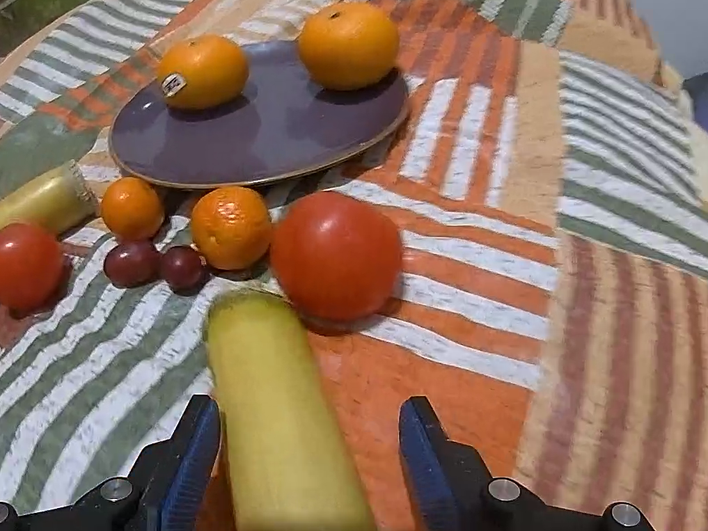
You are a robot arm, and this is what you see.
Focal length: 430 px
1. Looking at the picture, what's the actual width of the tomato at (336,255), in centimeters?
4.9 centimeters
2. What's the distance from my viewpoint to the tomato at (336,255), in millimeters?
149 millimeters
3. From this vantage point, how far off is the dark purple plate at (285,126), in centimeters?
25.0 centimeters
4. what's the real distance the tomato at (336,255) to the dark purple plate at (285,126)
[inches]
5.5 inches
